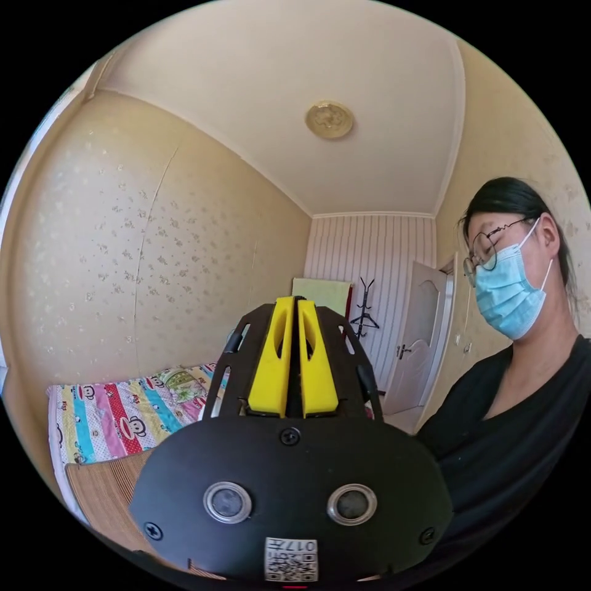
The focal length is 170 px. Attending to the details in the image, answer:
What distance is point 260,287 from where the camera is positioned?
8.180 ft

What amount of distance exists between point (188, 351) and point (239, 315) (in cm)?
80.3

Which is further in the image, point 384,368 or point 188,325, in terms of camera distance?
point 384,368

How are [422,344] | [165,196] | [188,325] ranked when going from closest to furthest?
[165,196] → [188,325] → [422,344]

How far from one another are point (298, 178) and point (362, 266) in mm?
1808

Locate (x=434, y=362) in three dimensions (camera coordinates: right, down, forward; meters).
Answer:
(2.322, 1.039, 2.301)

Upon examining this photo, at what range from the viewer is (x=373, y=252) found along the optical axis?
285.6 cm

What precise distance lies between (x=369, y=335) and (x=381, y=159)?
2.620 m

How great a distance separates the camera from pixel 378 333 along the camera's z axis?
2.695 metres

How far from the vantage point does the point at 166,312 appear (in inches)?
53.28

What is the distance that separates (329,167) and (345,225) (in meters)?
1.328

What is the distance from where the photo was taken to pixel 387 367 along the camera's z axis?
2556 mm

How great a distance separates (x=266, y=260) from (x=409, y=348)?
2494 millimetres

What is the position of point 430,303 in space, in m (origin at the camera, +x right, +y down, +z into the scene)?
(2.068, 0.033, 2.253)

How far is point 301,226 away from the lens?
3251 mm

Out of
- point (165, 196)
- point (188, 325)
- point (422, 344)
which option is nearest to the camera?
point (165, 196)

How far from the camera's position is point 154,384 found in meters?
1.129

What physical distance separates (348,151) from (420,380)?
3538 mm

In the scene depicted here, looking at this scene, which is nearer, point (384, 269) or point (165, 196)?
point (165, 196)

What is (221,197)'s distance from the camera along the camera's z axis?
1659mm

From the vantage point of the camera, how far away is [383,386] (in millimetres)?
2526

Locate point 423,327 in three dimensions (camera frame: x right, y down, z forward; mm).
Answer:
(1904, 388, 2231)

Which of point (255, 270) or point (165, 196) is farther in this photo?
point (255, 270)
